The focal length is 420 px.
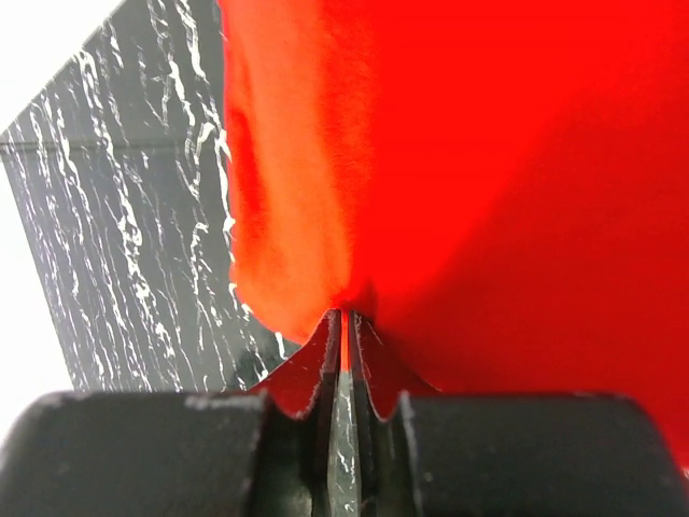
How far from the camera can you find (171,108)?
354mm

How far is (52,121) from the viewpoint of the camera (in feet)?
1.824

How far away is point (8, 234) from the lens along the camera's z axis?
82.0 cm

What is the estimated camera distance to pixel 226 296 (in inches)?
14.64

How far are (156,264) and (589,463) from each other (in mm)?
477

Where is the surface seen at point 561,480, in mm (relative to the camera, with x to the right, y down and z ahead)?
(15, 16, 30)

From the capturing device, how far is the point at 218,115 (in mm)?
314

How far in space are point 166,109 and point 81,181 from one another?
26.2 centimetres

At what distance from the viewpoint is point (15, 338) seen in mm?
836

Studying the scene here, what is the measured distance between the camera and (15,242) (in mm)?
829

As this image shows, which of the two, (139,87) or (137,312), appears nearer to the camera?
(139,87)

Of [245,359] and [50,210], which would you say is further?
[50,210]

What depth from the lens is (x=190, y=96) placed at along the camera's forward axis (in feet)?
1.092

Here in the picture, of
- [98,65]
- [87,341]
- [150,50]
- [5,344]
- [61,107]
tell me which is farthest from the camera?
[5,344]

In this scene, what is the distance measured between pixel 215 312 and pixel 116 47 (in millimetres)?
266

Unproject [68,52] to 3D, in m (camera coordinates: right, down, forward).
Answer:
(-0.311, -0.234, 0.462)

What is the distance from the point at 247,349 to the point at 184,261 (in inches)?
4.34
